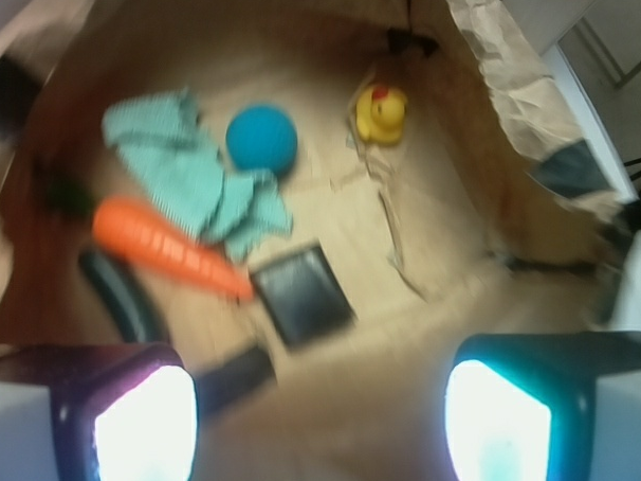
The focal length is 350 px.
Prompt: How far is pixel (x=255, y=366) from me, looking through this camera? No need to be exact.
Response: about 19 cm

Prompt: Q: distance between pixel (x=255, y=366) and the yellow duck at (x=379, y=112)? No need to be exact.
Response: about 16 cm

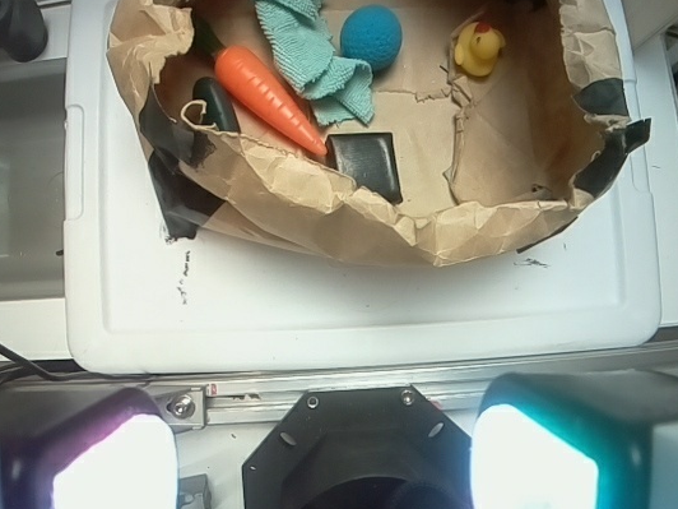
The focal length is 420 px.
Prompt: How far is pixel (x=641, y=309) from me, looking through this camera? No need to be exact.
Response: about 29 cm

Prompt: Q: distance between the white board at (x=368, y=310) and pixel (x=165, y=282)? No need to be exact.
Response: about 13 cm

